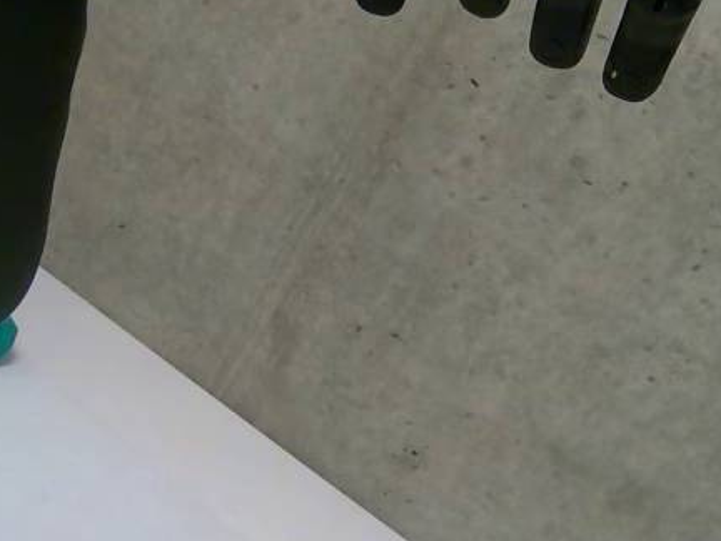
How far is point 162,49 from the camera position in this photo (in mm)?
754

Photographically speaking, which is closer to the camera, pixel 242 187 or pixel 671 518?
pixel 671 518

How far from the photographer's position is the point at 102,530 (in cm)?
44.1

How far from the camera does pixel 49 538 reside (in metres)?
0.409

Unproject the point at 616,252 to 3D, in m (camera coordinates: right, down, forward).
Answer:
(0.236, -0.016, 0.607)

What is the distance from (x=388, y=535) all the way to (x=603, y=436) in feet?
0.746

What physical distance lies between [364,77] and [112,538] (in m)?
0.480

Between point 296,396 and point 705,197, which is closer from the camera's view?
point 705,197

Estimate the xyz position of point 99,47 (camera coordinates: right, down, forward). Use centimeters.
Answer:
(-31.6, -27.0, 78.2)

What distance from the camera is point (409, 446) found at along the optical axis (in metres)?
0.665

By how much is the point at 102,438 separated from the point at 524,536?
1.296 ft

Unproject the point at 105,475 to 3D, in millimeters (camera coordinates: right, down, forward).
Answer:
(-190, 153, 494)

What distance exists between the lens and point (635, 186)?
1.974 feet

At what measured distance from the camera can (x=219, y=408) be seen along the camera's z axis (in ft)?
2.321

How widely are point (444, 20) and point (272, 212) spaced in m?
0.267

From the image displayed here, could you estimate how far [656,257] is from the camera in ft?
1.956

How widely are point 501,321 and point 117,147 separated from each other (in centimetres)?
48.5

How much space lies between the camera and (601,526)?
0.610 meters

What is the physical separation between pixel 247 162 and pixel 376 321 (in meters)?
0.225

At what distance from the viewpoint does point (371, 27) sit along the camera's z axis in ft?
2.228
